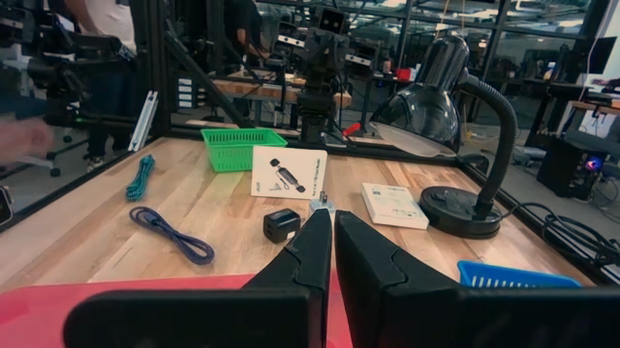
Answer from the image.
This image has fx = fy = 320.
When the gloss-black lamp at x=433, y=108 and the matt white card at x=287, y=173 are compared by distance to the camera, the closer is the gloss-black lamp.
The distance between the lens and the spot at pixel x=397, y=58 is 454 centimetres.
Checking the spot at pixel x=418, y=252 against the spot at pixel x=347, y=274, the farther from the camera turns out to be the spot at pixel x=418, y=252.
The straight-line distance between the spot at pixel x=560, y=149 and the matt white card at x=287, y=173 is 344 centimetres.
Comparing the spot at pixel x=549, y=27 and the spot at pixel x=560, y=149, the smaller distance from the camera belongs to the spot at pixel x=560, y=149.
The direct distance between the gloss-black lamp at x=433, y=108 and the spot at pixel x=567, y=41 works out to 479 centimetres.
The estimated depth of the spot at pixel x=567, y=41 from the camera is 382 centimetres.
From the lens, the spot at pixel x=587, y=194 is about 287 centimetres away.
